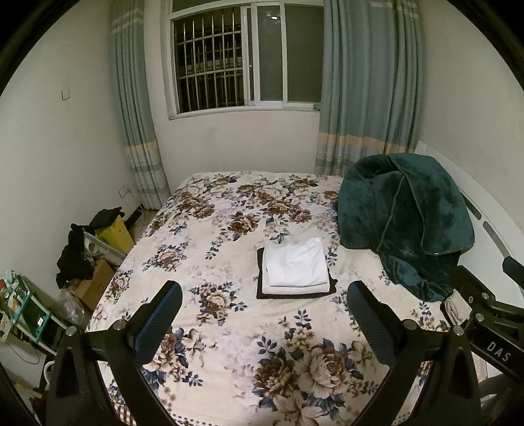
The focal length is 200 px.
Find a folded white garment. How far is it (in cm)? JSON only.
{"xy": [295, 265], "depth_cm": 74.0}
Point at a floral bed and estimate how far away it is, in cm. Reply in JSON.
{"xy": [229, 328], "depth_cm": 64.7}
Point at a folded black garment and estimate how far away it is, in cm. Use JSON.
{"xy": [331, 288], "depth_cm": 76.3}
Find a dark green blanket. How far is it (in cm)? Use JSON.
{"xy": [403, 220], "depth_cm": 81.7}
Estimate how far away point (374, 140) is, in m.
1.386
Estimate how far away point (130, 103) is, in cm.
137.2
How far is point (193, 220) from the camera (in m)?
1.137
